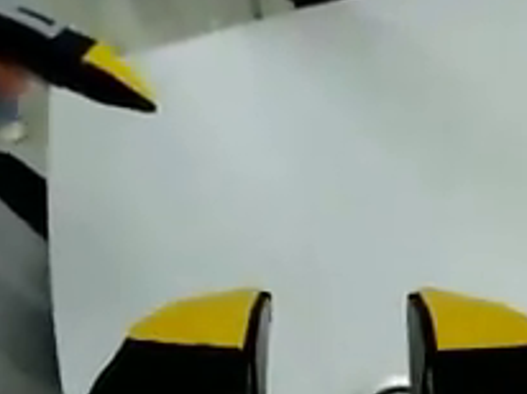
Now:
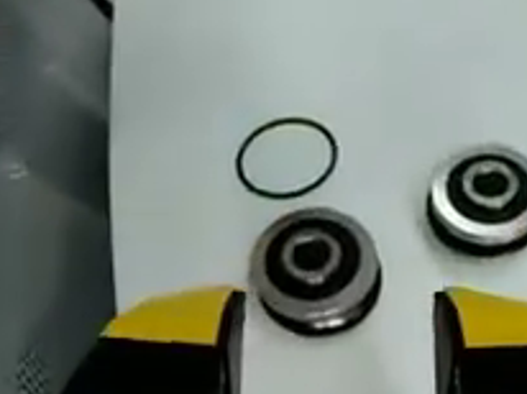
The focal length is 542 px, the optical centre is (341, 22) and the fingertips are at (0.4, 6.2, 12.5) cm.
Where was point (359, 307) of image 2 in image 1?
out of view
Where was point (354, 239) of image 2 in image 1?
out of view
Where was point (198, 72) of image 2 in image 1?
[140, 280]
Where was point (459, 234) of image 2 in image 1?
out of view
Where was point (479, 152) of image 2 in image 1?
[388, 386]
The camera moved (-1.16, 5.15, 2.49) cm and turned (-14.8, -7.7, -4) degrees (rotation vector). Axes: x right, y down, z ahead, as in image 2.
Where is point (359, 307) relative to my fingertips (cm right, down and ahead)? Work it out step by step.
In image 1: out of view, so can't triangulate
Depth ≈ 15.4 cm
Right of the camera ≈ 0.6 cm
Down from the camera ≈ 9.0 cm
Offset = (right, down, depth) - fingertips = (0.6, 9.0, 15.4) - (0.4, 6.2, 12.5) = (0.2, 2.8, 2.9) cm
Between the fingers? no
